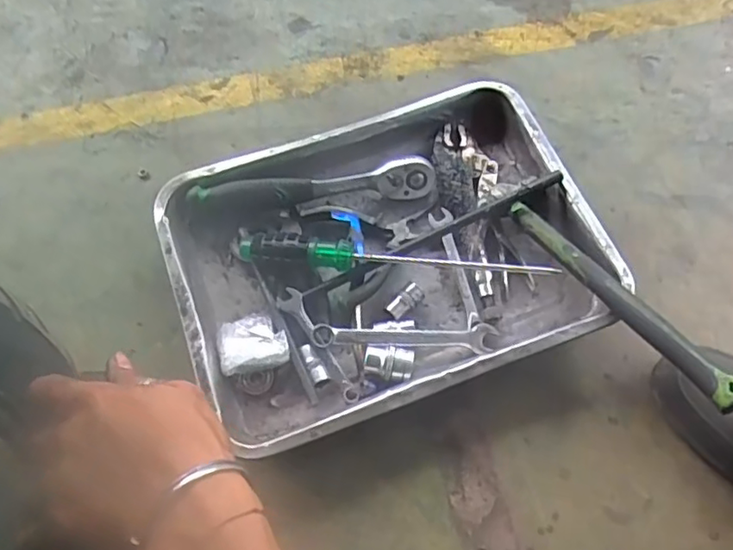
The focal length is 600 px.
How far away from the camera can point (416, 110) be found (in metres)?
0.638

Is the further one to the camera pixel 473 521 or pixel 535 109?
pixel 535 109

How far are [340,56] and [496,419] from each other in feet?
1.523

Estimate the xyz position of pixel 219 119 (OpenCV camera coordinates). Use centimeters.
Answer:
(-17.1, -18.1, 70.0)

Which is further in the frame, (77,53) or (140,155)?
(77,53)

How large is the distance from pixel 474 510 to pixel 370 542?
0.300 feet

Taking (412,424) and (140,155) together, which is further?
(140,155)

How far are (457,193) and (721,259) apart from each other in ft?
0.894

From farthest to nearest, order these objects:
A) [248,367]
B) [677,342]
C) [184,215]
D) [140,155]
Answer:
1. [140,155]
2. [184,215]
3. [248,367]
4. [677,342]

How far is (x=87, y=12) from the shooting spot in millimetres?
785

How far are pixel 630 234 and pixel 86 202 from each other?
0.582 meters

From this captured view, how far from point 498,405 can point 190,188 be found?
1.189 ft

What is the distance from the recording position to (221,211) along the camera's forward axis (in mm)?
609

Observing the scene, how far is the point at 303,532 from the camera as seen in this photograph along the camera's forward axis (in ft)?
1.647

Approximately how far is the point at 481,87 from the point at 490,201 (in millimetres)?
141

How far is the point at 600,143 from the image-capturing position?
671 millimetres

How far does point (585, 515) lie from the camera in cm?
50.5

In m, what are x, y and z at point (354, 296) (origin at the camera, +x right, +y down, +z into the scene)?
(-0.011, 0.021, 0.562)

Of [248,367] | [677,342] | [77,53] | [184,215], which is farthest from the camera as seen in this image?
[77,53]

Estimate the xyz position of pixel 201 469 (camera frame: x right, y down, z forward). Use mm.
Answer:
(-73, 86, 267)

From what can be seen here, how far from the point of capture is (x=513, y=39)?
0.740m

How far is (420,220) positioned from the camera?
2.083 ft

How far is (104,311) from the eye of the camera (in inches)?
23.74
